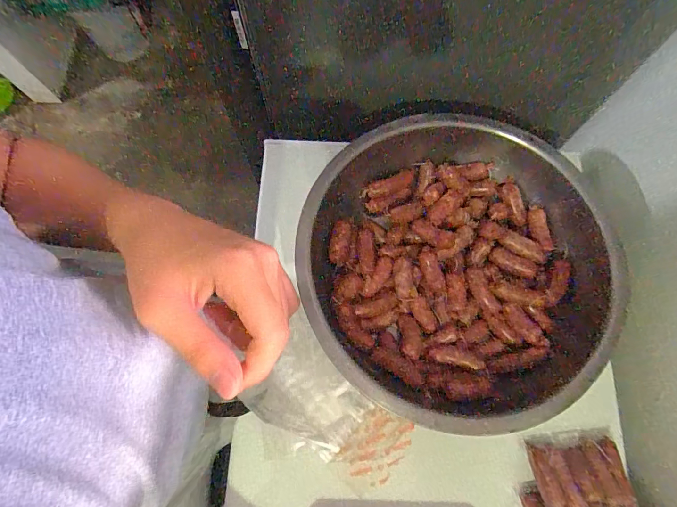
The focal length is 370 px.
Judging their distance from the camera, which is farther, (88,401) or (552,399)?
(552,399)

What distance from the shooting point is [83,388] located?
0.237m

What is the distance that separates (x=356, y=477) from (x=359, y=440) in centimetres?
4.8

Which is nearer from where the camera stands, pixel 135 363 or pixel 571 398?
pixel 135 363

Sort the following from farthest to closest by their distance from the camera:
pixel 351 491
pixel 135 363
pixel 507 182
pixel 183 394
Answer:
pixel 507 182, pixel 351 491, pixel 183 394, pixel 135 363

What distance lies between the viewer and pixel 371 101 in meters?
0.533

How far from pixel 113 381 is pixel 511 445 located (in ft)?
1.850

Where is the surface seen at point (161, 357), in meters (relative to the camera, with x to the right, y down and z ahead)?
(-0.154, 0.091, 0.324)

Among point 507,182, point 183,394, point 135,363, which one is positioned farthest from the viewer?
point 507,182

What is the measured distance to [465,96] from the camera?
0.563 m

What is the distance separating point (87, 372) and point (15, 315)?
0.202ft

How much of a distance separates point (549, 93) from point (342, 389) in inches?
21.64

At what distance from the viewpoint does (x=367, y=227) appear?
62.7cm

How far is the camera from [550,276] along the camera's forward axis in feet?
1.913

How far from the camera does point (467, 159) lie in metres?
0.627

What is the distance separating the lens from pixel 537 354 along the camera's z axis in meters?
0.539

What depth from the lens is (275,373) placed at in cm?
59.2

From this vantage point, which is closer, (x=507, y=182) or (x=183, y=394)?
(x=183, y=394)

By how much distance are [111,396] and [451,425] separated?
14.80 inches

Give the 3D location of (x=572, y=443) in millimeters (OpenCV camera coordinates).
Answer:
(350, 285, 559)

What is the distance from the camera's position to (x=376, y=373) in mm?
545

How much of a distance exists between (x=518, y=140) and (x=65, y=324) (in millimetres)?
634

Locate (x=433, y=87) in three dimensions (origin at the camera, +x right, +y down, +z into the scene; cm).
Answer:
(13.9, -24.2, 54.5)
